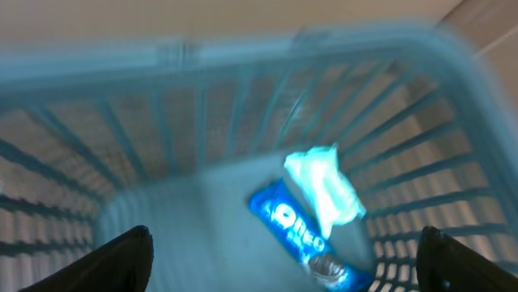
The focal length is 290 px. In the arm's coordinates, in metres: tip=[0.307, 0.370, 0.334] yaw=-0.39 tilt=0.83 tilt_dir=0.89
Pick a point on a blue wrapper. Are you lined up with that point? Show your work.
Blue wrapper: at (274, 205)
Spot straight below the gripper: (206, 239)
Offset right in the image ≈ 0.084 m
Offset up in the image ≈ 0.045 m
Image right, in the arm's axes = (cos(yaw), sin(yaw)) = (cos(-0.39), sin(-0.39)) = (0.925, -0.380)
Image up, in the arm's axes = (-sin(yaw), cos(yaw)) = (0.380, 0.925)
Move = offset right · image right + offset up · image up = 0.084 · (0.925, -0.380) + 0.045 · (0.380, 0.925) = (0.095, 0.010) m
New position = tip + move = (0.307, 0.370) + (0.095, 0.010) = (0.402, 0.380) m
Distance to move = √(0.095² + 0.010²) = 0.096 m
Lined up (within 0.02 m)? 0.096 ≥ 0.02, so no
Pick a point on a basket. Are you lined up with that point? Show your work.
Basket: at (148, 128)
Spot straight below the gripper: (206, 239)
Offset right in the image ≈ -0.068 m
Offset up in the image ≈ 0.091 m
Image right, in the arm's axes = (cos(yaw), sin(yaw)) = (cos(-0.39), sin(-0.39)) = (0.925, -0.380)
Image up, in the arm's axes = (-sin(yaw), cos(yaw)) = (0.380, 0.925)
Move = offset right · image right + offset up · image up = -0.068 · (0.925, -0.380) + 0.091 · (0.380, 0.925) = (-0.028, 0.110) m
New position = tip + move = (0.307, 0.370) + (-0.028, 0.110) = (0.279, 0.480) m
Distance to move = √((-0.028)² + 0.110²) = 0.114 m
Lined up (within 0.02 m)? 0.114 ≥ 0.02, so no
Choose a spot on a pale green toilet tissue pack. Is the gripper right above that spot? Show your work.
Pale green toilet tissue pack: at (311, 166)
Spot straight below the gripper: (206, 239)
Offset right in the image ≈ 0.143 m
Offset up in the image ≈ 0.105 m
Image right, in the arm's axes = (cos(yaw), sin(yaw)) = (cos(-0.39), sin(-0.39)) = (0.925, -0.380)
Image up, in the arm's axes = (-sin(yaw), cos(yaw)) = (0.380, 0.925)
Move = offset right · image right + offset up · image up = 0.143 · (0.925, -0.380) + 0.105 · (0.380, 0.925) = (0.172, 0.043) m
New position = tip + move = (0.307, 0.370) + (0.172, 0.043) = (0.479, 0.413) m
Distance to move = √(0.172² + 0.043²) = 0.177 m
Lined up (within 0.02 m)? 0.177 ≥ 0.02, so no
